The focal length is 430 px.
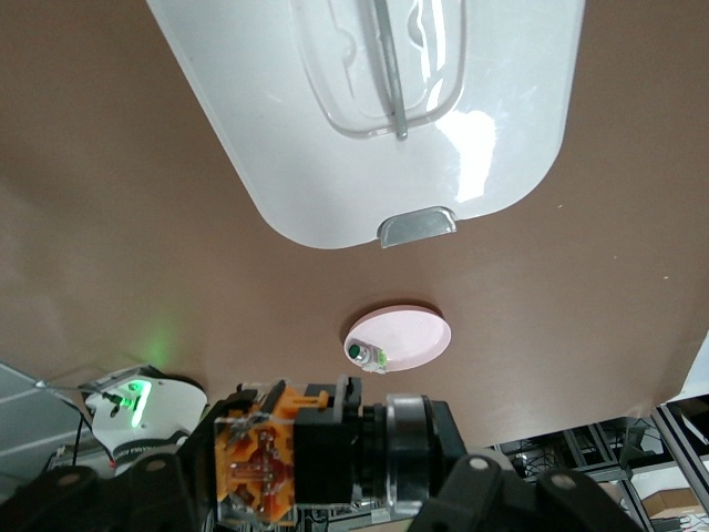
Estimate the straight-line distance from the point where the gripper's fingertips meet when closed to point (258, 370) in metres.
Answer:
0.649

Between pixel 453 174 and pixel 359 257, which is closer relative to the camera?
pixel 453 174

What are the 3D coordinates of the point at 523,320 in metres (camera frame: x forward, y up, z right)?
(0.738, -0.086, 0.285)

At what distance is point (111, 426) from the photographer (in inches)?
28.45

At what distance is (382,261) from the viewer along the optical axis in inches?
23.66

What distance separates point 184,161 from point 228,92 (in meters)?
0.228

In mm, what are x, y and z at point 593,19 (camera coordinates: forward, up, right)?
(393, 232, 217)

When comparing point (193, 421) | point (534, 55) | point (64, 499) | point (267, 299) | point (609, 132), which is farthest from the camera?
point (193, 421)

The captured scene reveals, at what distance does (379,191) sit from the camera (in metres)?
0.323

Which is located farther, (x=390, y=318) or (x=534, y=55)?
(x=390, y=318)

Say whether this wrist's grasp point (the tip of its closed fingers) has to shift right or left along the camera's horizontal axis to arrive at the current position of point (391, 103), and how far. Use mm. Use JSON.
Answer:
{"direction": "right", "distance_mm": 32}

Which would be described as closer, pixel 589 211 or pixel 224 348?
pixel 589 211

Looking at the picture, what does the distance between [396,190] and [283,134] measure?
9.3cm

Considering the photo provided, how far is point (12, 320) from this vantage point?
2.039 feet

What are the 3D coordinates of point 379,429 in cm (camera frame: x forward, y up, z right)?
(13.7, -5.1, 0.7)

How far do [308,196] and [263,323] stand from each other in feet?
1.309

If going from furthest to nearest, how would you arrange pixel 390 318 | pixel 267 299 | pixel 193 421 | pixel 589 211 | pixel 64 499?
1. pixel 193 421
2. pixel 390 318
3. pixel 267 299
4. pixel 589 211
5. pixel 64 499

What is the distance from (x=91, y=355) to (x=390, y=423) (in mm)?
727

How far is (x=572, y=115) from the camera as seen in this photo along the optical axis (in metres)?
0.462

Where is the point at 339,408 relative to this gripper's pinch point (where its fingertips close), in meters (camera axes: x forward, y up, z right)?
(-0.026, 0.018, 0.004)

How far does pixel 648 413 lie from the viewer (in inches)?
43.31

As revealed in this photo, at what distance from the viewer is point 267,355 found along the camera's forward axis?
0.745m

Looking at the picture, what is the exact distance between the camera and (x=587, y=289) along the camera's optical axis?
0.690 m

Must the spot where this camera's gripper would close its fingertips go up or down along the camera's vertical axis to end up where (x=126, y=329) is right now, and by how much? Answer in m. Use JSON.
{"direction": "down", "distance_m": 0.029}

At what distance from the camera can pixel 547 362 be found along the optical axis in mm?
855

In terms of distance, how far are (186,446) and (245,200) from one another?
0.412 metres

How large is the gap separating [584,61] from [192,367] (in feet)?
2.361
